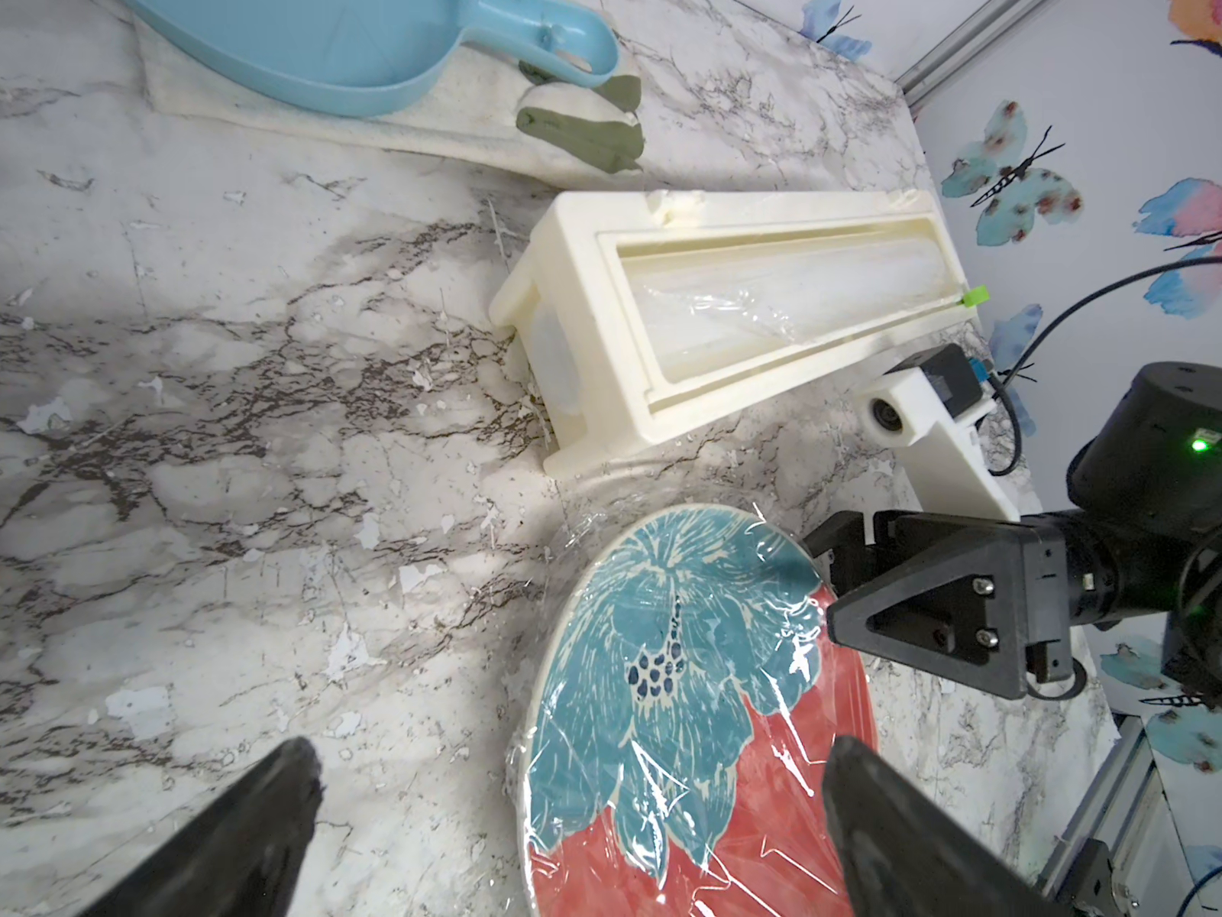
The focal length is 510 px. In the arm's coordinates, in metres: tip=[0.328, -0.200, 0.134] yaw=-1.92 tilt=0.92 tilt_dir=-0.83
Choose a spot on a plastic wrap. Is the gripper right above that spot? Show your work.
Plastic wrap: pixel (695, 698)
Spot straight below the gripper: (397, 702)
Gap right in the image ≈ 0.137 m
Gap up in the image ≈ -0.003 m
Image right, in the arm's axes = (cos(yaw), sin(yaw)) = (cos(-1.92), sin(-1.92)) = (-0.342, -0.940)
Image up, in the arm's axes = (-sin(yaw), cos(yaw)) = (0.940, -0.342)
Move = gap right × image right + gap up × image up = 0.137 × (-0.342, -0.940) + (-0.003) × (0.940, -0.342) = (-0.050, -0.128) m
Goal = tip + move = (0.328, -0.200) + (-0.050, -0.128) = (0.278, -0.328) m
Distance to move = √((-0.050)² + (-0.128)²) = 0.137 m
Lined up (within 0.02 m)? 0.137 ≥ 0.02, so no
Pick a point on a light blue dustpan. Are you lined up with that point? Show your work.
Light blue dustpan: pixel (353, 59)
Spot straight below the gripper: (397, 702)
Gap right in the image ≈ -0.049 m
Gap up in the image ≈ 0.252 m
Image right, in the arm's axes = (cos(yaw), sin(yaw)) = (cos(-1.92), sin(-1.92)) = (-0.342, -0.940)
Image up, in the arm's axes = (-sin(yaw), cos(yaw)) = (0.940, -0.342)
Move = gap right × image right + gap up × image up = -0.049 × (-0.342, -0.940) + 0.252 × (0.940, -0.342) = (0.254, -0.040) m
Goal = tip + move = (0.328, -0.200) + (0.254, -0.040) = (0.582, -0.240) m
Distance to move = √(0.254² + (-0.040)²) = 0.257 m
Lined up (within 0.02 m)? 0.257 ≥ 0.02, so no
